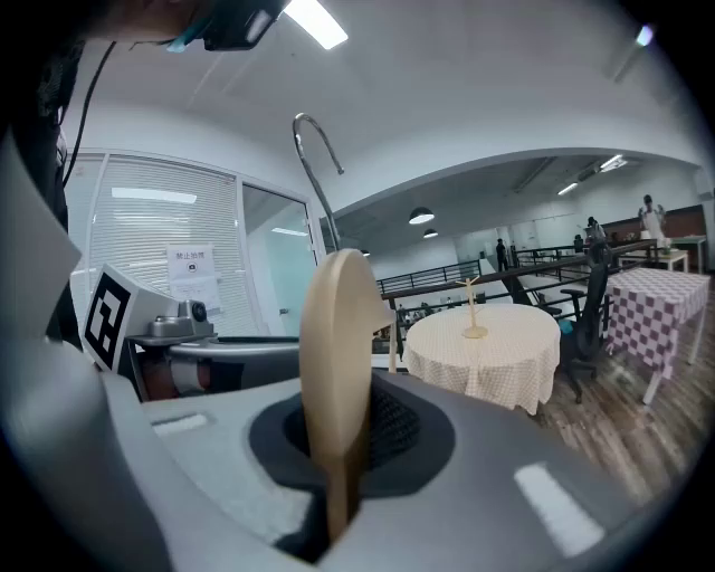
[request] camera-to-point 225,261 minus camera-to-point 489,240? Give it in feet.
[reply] -16.1 ft
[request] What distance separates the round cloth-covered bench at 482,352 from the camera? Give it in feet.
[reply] 2.4 ft
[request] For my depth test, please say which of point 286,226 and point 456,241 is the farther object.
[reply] point 456,241
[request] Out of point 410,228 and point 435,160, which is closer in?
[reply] point 435,160
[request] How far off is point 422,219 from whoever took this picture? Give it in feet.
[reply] 10.7 ft
